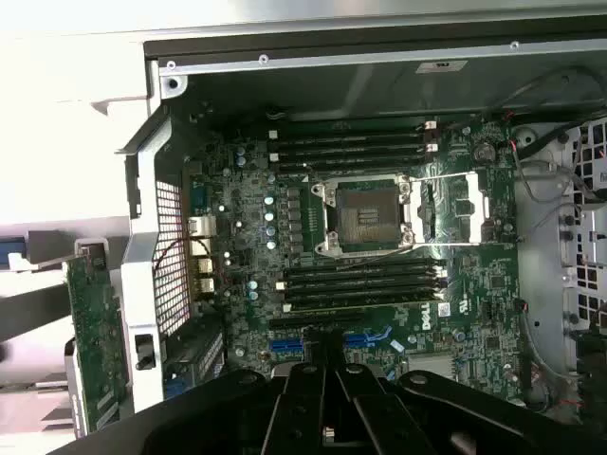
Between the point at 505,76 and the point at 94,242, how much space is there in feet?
1.17

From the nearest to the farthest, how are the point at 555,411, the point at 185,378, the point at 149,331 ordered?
the point at 149,331, the point at 185,378, the point at 555,411

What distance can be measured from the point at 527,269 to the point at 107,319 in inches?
15.98

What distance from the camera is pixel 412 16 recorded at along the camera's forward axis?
0.20 metres

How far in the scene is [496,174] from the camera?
356 millimetres

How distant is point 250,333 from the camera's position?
1.164 ft

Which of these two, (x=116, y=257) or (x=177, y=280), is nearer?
(x=177, y=280)

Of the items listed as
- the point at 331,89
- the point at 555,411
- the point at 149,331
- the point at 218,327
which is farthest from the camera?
the point at 555,411

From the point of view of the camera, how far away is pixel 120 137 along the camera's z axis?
204 mm

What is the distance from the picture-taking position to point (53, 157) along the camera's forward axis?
1.207 feet

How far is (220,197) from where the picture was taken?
35.1 centimetres

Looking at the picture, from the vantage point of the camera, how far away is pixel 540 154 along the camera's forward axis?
374mm

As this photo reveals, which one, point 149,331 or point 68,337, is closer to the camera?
point 149,331

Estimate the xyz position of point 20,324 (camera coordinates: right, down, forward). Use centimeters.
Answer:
(-21.5, 7.1, 28.1)

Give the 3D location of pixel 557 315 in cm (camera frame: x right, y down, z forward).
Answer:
(25.9, 8.5, 37.6)

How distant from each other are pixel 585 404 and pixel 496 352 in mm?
76

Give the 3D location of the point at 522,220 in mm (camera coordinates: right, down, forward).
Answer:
(218, -12, 367)

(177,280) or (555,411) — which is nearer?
(177,280)

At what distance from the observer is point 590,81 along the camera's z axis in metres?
0.28

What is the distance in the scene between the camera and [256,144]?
1.147 feet

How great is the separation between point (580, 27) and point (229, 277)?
1.015 ft

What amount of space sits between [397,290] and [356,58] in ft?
0.73

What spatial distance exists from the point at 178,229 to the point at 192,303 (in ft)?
0.22
